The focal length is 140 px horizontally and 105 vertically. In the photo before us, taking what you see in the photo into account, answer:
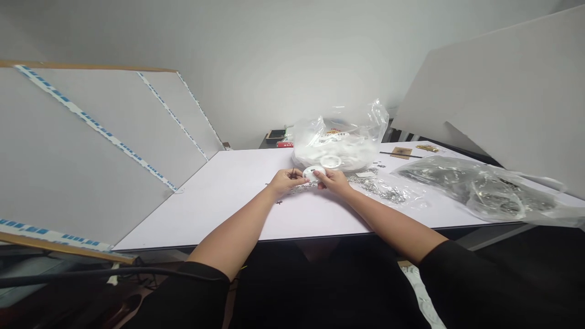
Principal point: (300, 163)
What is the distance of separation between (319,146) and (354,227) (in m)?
0.32

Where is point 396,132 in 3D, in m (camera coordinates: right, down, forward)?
(1.040, -0.448, 1.554)

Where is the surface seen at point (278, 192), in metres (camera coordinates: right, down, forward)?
(-0.058, 0.100, 0.378)

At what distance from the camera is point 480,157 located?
0.69 m

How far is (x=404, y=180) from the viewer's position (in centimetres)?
49.8

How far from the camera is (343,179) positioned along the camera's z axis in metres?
0.39

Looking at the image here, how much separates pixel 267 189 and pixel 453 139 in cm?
104.2

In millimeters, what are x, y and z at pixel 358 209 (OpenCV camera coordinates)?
(140, 144, 344)

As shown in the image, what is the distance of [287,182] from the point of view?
1.228ft

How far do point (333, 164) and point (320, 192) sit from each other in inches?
5.04

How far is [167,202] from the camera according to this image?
1.504 feet

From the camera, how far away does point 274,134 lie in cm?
140.2

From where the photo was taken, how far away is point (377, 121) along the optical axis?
0.38 m

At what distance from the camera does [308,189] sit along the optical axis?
479 millimetres

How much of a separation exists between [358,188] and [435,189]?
230 millimetres

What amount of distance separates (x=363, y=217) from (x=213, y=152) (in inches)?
31.07

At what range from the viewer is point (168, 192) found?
0.48m
